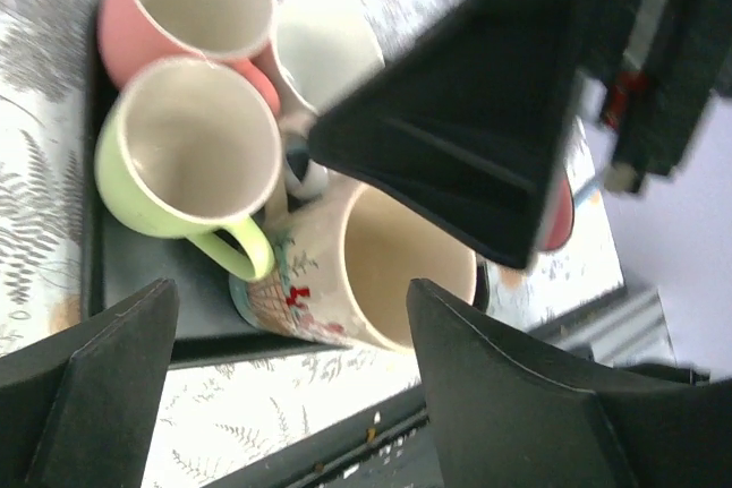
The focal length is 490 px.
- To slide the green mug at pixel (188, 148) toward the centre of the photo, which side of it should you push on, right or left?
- left
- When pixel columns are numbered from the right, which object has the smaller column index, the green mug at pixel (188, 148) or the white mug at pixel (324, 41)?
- the white mug
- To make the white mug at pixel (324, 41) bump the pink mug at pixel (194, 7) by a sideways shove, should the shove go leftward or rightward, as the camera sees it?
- leftward
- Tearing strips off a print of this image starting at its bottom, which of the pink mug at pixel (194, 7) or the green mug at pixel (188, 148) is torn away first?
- the green mug
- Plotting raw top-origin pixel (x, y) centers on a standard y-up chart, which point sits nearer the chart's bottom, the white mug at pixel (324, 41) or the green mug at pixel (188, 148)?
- the white mug
